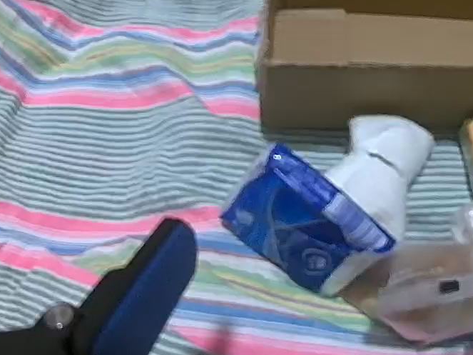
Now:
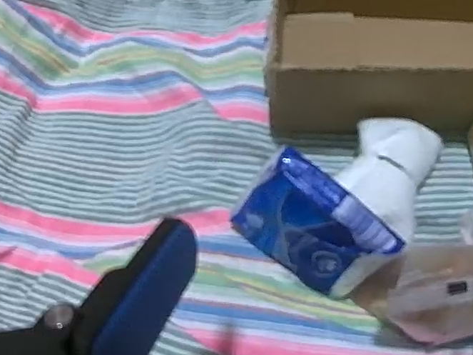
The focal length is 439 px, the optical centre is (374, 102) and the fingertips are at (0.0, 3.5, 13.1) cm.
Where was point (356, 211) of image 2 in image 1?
[347, 208]
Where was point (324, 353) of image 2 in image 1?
[315, 352]
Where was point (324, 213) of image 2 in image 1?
[315, 210]
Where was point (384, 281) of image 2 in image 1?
[374, 279]
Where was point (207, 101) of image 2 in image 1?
[197, 96]
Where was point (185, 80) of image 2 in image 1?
[175, 75]
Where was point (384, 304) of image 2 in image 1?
[374, 302]
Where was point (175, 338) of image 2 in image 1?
[167, 337]
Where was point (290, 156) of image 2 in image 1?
[280, 152]
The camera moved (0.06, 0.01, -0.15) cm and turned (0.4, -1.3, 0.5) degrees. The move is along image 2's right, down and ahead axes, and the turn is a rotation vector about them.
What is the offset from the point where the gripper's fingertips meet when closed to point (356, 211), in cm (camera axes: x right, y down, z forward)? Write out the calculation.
Match in image 1: (347, 208)
Lens distortion: small
Corrected for the turn = (347, 208) rotated by (-0.4, 1.3, -0.5) degrees = (358, 211)
Shift in x = 358 - 356 = 2 px, too small to triangulate
Depth by eye ≈ 18.7 cm
Right of the camera = (x - centre x) · depth / focal length = (356 - 374) · 18.7 / 439 = -0.8 cm
Down from the camera = (y - centre y) · depth / focal length = (211 - 102) · 18.7 / 439 = 4.6 cm
From the fingertips = (right, down, depth) - fingertips = (-0.8, 4.6, 18.7) - (0.0, 3.5, 13.1) = (-0.8, 1.1, 5.6) cm
Would the fingertips close on that exact spot? no
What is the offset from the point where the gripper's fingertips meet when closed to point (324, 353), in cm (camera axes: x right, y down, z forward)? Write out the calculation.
Match in image 1: (315, 352)
Lens distortion: too large to triangulate
Depth by eye ≈ 17.3 cm
Right of the camera ≈ -2.3 cm
Down from the camera ≈ 11.3 cm
From the fingertips = (right, down, depth) - fingertips = (-2.3, 11.3, 17.3) - (0.0, 3.5, 13.1) = (-2.3, 7.8, 4.2) cm
Would the fingertips close on that exact spot? no
